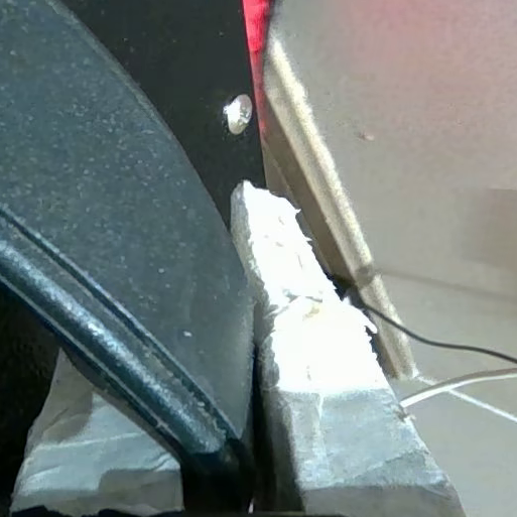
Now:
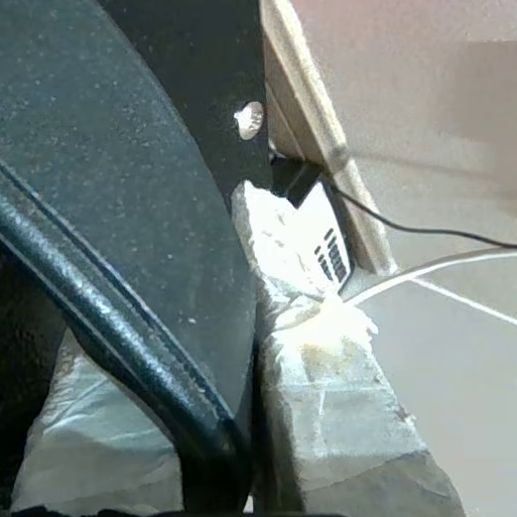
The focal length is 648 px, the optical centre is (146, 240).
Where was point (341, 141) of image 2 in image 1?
[367, 260]
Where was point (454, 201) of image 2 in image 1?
[477, 318]
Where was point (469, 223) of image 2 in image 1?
[493, 340]
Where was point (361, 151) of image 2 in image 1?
[387, 269]
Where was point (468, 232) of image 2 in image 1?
[493, 350]
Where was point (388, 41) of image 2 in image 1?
[416, 182]
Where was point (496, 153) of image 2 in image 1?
out of view
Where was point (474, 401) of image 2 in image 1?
[503, 509]
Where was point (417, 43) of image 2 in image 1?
[444, 186]
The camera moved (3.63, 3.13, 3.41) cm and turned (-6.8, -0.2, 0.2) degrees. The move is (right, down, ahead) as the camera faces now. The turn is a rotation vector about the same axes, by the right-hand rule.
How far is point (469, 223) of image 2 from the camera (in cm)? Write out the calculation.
In image 1: (493, 340)
Lens distortion: small
Without the rotation = (493, 340) rotated by (6.8, 0.2, -0.2) degrees = (492, 261)
Parallax in y = 261 - 223 = 38 px
Pixels from centre = 261 - 240 = 21 px
Depth = (focal length * move down - pixels from centre * move ahead) / parallax = (648 * 3.13 - 21 * 3.41) / 38 = (2028.24 - 71.61) / 38 = 1956.63 / 38 = 51.5 cm
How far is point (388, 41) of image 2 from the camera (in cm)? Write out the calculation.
In image 1: (416, 182)
Lens distortion: small
Without the rotation = (416, 182) rotated by (6.8, 0.2, -0.2) degrees = (423, 102)
Parallax in y = 102 - 41 = 61 px
Pixels from centre = 102 - 240 = -138 px
Depth = (focal length * move down - pixels from centre * move ahead) / parallax = (648 * 3.13 - (-138) * 3.41) / 61 = (2028.24 - (-470.58)) / 61 = 2498.82 / 61 = 41.0 cm
